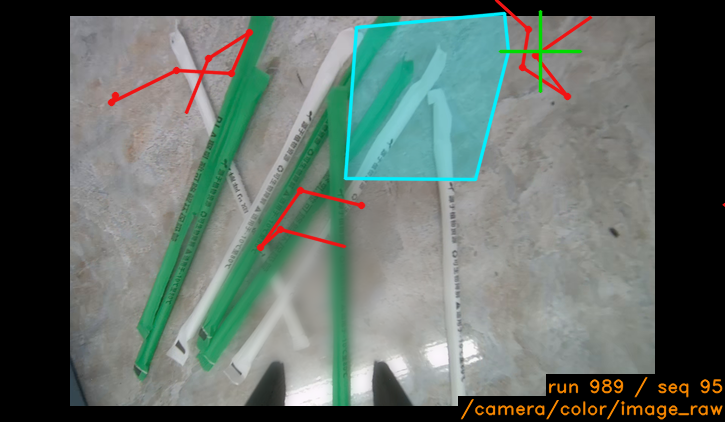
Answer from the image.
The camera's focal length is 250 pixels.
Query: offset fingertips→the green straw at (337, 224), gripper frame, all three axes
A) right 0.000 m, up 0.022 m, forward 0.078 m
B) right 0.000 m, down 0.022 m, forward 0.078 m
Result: A
